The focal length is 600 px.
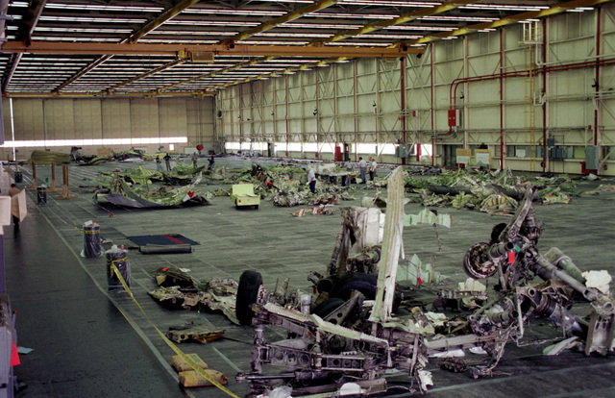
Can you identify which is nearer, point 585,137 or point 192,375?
point 192,375

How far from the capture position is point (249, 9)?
2891 cm

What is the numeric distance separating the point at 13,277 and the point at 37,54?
1311 inches

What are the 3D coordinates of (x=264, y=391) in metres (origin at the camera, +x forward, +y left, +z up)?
(6.29, 0.45, -2.01)

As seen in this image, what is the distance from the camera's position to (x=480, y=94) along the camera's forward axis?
124 feet

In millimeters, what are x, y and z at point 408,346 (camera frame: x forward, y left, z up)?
(6441, -1085, -1579)

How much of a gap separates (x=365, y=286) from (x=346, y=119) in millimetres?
44204

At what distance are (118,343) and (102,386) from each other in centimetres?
152

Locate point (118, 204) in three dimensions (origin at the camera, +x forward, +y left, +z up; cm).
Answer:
(2475, 777, -22)

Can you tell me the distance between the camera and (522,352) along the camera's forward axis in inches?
309

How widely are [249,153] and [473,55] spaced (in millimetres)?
37363

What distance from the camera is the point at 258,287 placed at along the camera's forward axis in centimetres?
871

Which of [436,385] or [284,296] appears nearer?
[436,385]

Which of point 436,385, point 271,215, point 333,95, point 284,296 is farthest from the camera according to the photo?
point 333,95

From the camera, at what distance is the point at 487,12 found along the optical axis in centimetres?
3344

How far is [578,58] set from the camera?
103 ft

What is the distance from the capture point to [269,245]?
52.7ft

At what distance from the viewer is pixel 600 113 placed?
30406 millimetres

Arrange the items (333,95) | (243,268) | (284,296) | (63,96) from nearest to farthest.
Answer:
1. (284,296)
2. (243,268)
3. (333,95)
4. (63,96)

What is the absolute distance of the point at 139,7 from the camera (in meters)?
27.6

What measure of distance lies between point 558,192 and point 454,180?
567 cm

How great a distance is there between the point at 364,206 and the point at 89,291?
536 cm

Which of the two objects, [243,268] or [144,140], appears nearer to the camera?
[243,268]
